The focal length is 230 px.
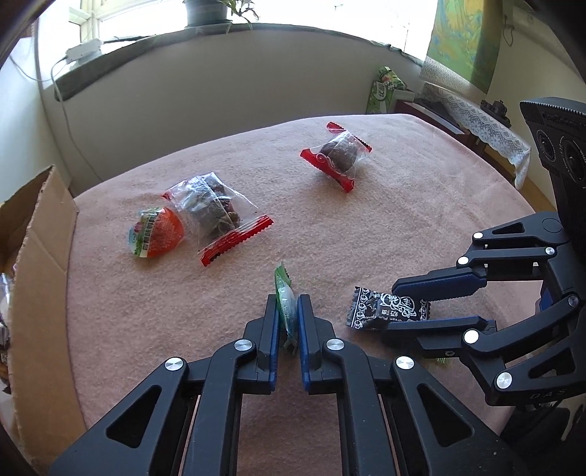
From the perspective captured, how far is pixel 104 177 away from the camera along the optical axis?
47.5 centimetres

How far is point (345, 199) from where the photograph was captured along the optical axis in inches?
7.40

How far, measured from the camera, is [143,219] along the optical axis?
0.136m

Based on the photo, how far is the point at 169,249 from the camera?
142 mm

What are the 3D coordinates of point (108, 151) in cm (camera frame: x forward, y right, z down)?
(43.8, -50.0, -25.6)

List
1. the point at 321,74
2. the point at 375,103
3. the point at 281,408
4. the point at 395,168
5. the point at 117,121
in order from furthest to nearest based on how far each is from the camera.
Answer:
the point at 375,103 → the point at 321,74 → the point at 117,121 → the point at 395,168 → the point at 281,408

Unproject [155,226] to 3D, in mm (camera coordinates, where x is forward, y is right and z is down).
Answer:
(136, -92, -12)

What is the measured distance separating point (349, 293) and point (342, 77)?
2.846ft

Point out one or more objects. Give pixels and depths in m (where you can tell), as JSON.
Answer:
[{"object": "green mint candy", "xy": [286, 301], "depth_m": 0.107}, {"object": "pink cloth", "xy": [402, 220], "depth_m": 0.177}, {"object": "orange jelly cup", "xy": [156, 236], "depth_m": 0.135}, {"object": "cardboard box", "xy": [40, 234]}, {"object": "clear red-edged packet", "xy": [216, 216]}]

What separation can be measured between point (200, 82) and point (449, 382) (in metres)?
0.728

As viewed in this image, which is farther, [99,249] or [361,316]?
[99,249]

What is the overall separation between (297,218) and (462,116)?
1278 millimetres

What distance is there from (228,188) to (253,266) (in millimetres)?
57

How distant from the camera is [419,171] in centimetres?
22.8

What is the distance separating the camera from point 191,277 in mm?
132

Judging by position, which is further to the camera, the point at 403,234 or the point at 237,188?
the point at 237,188

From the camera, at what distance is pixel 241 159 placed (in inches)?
8.54

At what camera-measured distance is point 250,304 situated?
0.125 meters
